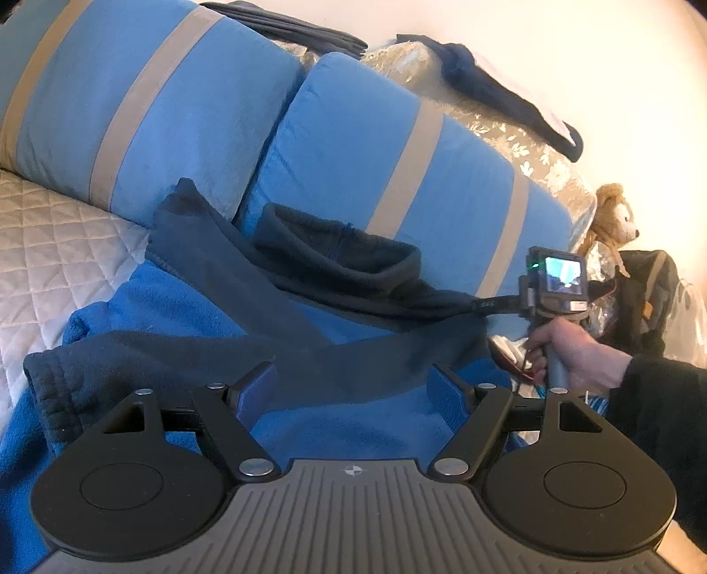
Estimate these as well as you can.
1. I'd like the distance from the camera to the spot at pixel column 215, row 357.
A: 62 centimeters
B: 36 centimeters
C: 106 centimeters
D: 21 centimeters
D
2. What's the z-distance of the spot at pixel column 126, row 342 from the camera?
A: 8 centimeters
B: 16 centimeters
B
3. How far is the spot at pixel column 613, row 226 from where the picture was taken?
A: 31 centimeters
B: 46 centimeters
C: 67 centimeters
C
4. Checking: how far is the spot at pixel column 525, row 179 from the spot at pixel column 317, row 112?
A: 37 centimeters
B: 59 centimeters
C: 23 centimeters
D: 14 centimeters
A
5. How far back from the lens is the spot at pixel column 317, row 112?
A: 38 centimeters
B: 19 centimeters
A
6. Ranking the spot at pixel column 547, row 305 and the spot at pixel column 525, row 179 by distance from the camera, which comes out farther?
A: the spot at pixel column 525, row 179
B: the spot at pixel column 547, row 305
A
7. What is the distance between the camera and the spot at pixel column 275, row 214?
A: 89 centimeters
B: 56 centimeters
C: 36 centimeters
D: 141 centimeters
C
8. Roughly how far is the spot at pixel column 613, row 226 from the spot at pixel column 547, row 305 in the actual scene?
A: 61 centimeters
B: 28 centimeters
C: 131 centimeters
A
